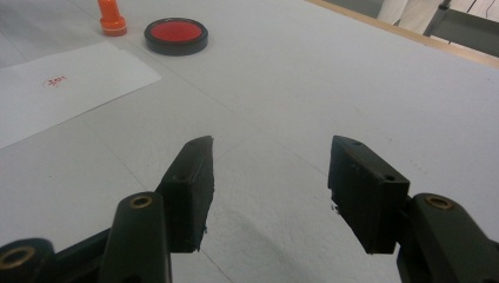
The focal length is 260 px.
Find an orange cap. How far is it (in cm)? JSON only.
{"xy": [113, 24], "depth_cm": 28.0}
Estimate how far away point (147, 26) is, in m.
0.283
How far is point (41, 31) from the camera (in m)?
0.281
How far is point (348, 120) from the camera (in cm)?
21.9
